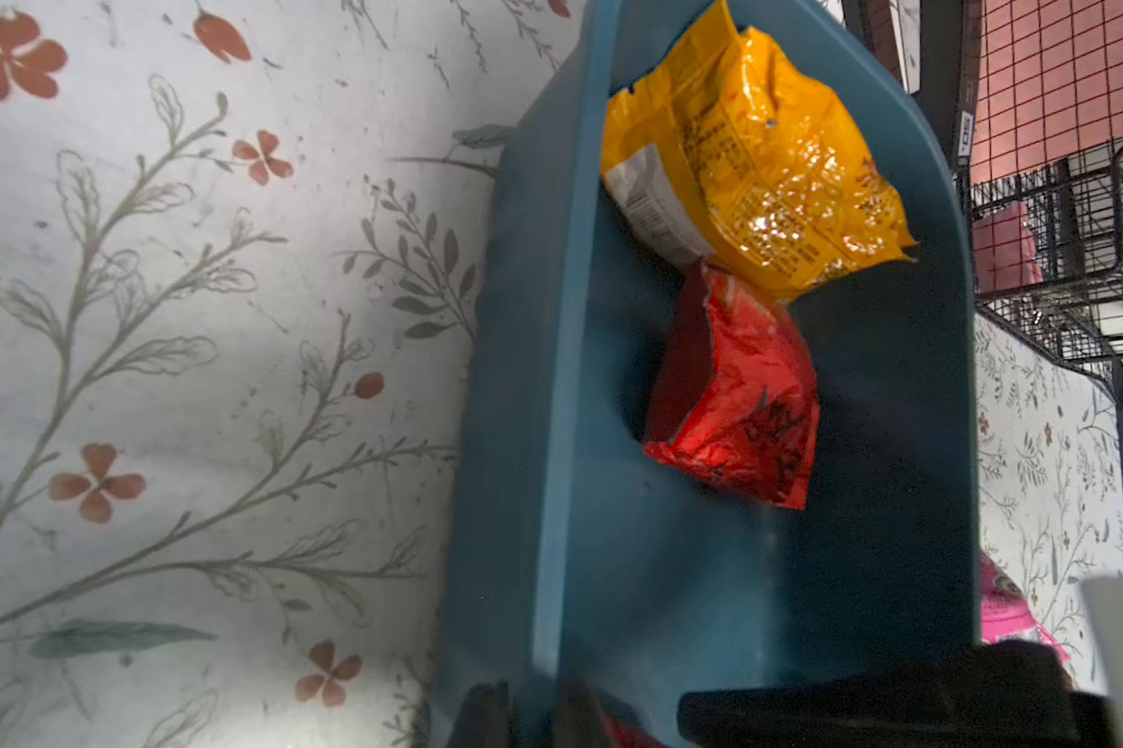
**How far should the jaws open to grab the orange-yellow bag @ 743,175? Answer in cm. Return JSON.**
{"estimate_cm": 8.2}

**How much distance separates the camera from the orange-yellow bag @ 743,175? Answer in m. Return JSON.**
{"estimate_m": 0.153}

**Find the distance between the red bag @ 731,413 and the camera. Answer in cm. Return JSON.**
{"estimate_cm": 16.1}

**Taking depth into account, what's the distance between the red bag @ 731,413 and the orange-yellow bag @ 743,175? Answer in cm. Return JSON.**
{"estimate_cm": 6.3}

